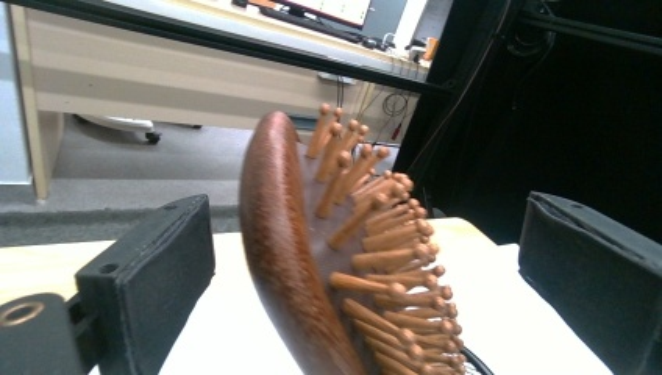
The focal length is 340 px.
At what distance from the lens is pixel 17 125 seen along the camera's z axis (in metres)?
0.990

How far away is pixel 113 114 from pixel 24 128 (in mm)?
235

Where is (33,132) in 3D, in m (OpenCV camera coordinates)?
(-0.917, -0.171, 1.034)

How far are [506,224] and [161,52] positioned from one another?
1.405 meters

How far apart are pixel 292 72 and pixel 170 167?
711mm

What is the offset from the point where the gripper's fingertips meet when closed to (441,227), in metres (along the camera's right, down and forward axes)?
(0.165, 0.056, 0.427)

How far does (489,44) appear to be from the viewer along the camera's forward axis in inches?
46.84

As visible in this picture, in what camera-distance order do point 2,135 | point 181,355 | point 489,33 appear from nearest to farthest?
1. point 181,355
2. point 2,135
3. point 489,33

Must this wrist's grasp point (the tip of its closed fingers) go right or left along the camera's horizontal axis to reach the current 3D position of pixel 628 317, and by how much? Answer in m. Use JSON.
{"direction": "right", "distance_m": 0.049}

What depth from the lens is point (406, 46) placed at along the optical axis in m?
1.628

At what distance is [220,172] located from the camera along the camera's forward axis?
1614mm

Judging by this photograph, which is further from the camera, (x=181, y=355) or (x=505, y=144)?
(x=505, y=144)

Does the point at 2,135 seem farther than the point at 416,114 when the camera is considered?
No

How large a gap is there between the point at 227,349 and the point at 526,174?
133.6cm

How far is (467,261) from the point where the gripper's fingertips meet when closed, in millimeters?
391

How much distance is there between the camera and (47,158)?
3.789 ft

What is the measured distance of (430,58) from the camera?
61.10 inches

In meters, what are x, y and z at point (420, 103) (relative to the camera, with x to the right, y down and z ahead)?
(0.348, -0.327, 1.323)

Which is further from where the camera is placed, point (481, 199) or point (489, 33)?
point (481, 199)

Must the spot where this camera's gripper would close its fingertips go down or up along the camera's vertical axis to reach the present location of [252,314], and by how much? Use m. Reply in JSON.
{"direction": "down", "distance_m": 0.099}

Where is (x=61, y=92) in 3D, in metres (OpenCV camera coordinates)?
(-0.829, -0.291, 1.031)

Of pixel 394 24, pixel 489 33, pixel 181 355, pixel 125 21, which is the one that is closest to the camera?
pixel 181 355

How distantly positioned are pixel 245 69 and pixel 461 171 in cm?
98.3

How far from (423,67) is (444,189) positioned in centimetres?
55.6

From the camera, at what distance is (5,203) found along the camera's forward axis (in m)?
1.077

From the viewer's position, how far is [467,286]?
405 mm

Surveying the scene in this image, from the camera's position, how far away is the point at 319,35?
4.307 ft
